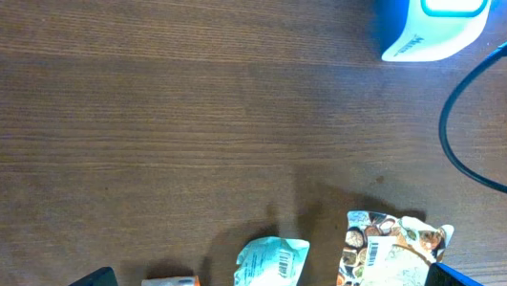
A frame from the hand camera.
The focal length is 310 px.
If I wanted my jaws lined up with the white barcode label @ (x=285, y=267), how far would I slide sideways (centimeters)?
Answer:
Right by 1.0cm
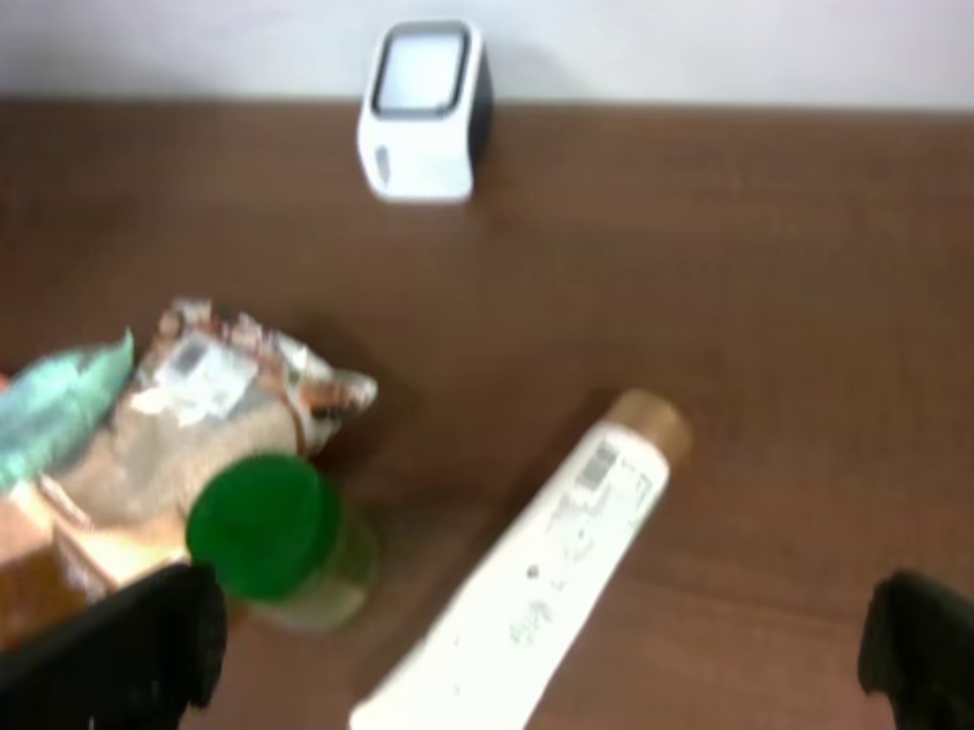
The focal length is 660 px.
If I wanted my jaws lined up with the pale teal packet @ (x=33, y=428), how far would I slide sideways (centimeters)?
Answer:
Left by 31.5cm
